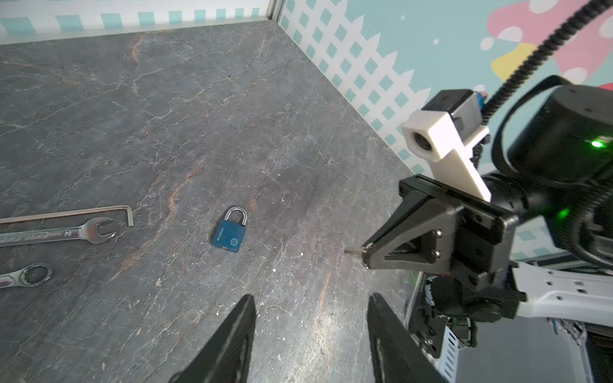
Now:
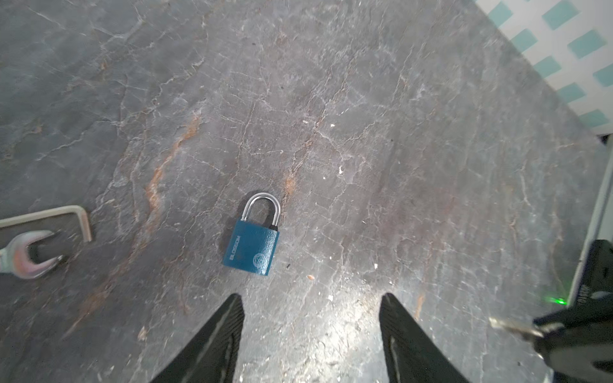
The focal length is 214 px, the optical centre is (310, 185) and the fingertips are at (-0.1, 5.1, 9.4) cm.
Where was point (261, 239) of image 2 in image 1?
[236, 230]
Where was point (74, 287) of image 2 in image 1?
[119, 252]
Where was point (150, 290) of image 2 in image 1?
[165, 257]
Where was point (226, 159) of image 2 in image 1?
[216, 188]
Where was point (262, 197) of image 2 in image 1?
[237, 209]
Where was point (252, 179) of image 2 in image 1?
[230, 200]
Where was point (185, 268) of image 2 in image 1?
[187, 246]
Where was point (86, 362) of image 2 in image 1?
[122, 296]
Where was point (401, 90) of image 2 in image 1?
[319, 159]
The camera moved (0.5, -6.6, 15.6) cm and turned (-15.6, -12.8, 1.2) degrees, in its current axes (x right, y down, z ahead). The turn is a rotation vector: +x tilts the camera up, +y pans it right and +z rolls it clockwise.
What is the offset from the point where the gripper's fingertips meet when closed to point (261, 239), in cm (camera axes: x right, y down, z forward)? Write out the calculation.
In image 1: (236, 230)
Lens distortion: small
With the camera's turn undone = (236, 230) rotated by (15.6, 12.8, -1.2) degrees = (288, 171)
Disparity in y = 171 - 239 = -68 px
Pixels from centre = 171 - 185 = -14 px
Depth = (focal length * move down - pixels from centre * move ahead) / disparity = (214 * (-6.6) - (-14) * 15.6) / (-68) = (-1412.4 - (-218.4)) / (-68) = -1194 / (-68) = 17.6 cm
Right of the camera ~ -4.0 cm
Down from the camera ~ 4.1 cm
From the fingertips = (right, down, depth) - fingertips = (-4.0, 4.1, 17.6) - (-0.1, 5.1, 9.4) = (-3.9, -1.0, 8.2) cm
Would the fingertips close on that exact spot? no
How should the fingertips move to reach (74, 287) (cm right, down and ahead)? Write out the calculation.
In image 1: (119, 252)
Lens distortion: small
With the camera's turn undone = (119, 252) rotated by (15.6, 12.8, -1.2) degrees = (198, 189)
Disparity in x = 198 - 74 = 124 px
Pixels from centre = 198 - 310 = -112 px
Depth = (focal length * move right - pixels from centre * move ahead) / disparity = (214 * 0.5 - (-112) * 15.6) / 124 = (107 - (-1747.2)) / 124 = 1854.2 / 124 = 15.0 cm
Right of the camera ~ -16.6 cm
Down from the camera ~ 6.7 cm
From the fingertips = (right, down, depth) - fingertips = (-16.6, 6.7, 15.0) - (-0.1, 5.1, 9.4) = (-16.5, 1.6, 5.6) cm
Would the fingertips close on that exact spot? no
